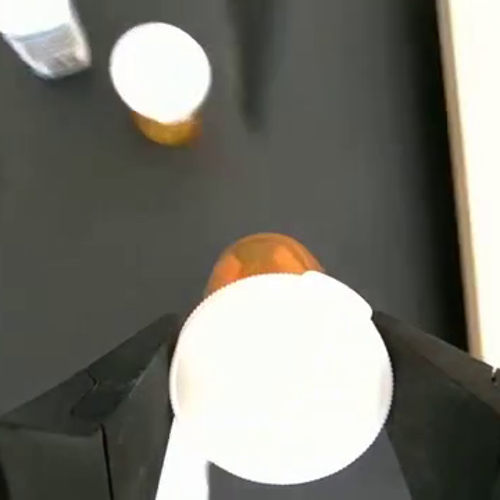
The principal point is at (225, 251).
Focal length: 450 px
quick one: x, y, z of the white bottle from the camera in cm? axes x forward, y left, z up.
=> (22.1, 9.3, 11.3)
